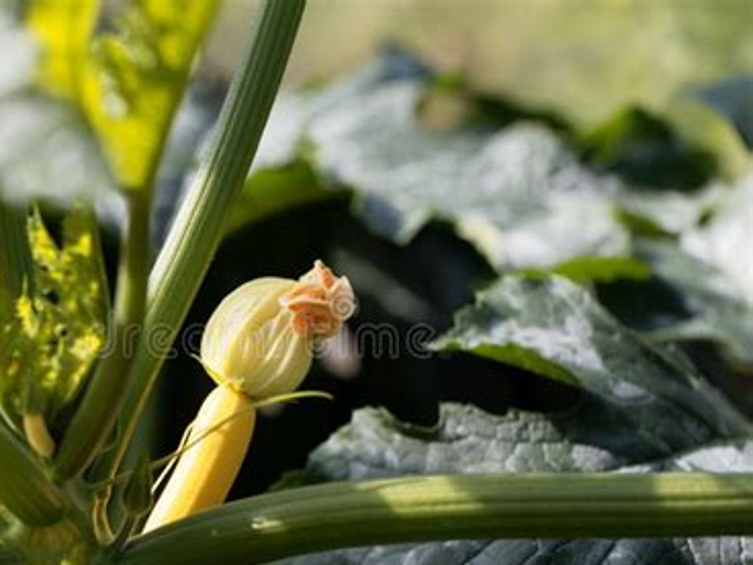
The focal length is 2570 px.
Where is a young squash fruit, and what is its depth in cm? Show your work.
Position in the image: (248, 375)
Endpoints: (148, 531), (320, 261)
Apparent span = sqrt((320 - 148)**2 + (531 - 261)**2) = 320 px
Actual span ~ 13.4 cm
Distance from the camera = focal length * actual span / apparent span = 2570 * 13.4 / 320 = 107.6 cm
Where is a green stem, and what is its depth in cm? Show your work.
Position in the image: (115, 353)
Endpoints: (78, 473), (150, 193)
Apparent span = sqrt((150 - 78)**2 + (473 - 193)**2) = 289 px
Actual span ~ 10.4 cm
Distance from the camera = focal length * actual span / apparent span = 2570 * 10.4 / 289 = 92.5 cm
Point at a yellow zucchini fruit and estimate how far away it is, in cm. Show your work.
Position in the image: (207, 457)
Endpoints: (148, 531), (244, 394)
Apparent span = sqrt((244 - 148)**2 + (531 - 394)**2) = 167 px
Actual span ~ 6.9 cm
Distance from the camera = focal length * actual span / apparent span = 2570 * 6.9 / 167 = 106.2 cm
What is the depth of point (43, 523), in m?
0.971
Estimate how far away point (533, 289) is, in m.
1.323
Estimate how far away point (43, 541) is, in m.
0.981
